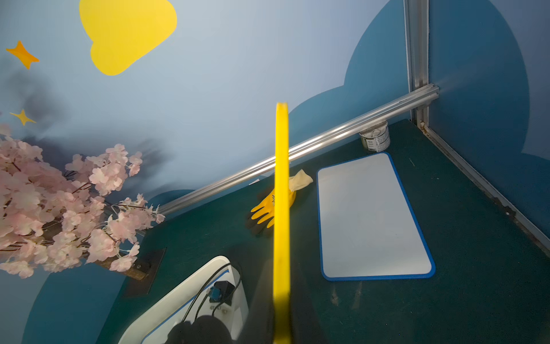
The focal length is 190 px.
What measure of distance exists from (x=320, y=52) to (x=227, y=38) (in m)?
0.232

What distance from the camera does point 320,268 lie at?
1.466 feet

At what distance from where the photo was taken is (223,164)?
72.4cm

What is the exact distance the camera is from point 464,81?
0.387 meters

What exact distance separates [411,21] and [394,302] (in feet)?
1.807

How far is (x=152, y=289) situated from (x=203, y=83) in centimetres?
66.7

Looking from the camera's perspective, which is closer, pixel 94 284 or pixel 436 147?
pixel 436 147

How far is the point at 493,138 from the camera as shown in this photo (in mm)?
358

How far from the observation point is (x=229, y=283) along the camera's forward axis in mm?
507

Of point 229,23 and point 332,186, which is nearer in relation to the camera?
point 229,23

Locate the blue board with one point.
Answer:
[374,217]

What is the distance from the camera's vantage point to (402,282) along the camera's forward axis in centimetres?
36.3

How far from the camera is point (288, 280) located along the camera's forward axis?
2.86 inches

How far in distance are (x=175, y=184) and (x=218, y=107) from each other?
1.257 ft

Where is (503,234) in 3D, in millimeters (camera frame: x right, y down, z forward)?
(402, 116, 337)

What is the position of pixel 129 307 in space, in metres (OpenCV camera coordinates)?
(-0.500, 0.464, 0.664)

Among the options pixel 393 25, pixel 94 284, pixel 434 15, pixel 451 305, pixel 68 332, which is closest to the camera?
pixel 451 305

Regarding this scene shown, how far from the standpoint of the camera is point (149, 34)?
45.9 centimetres
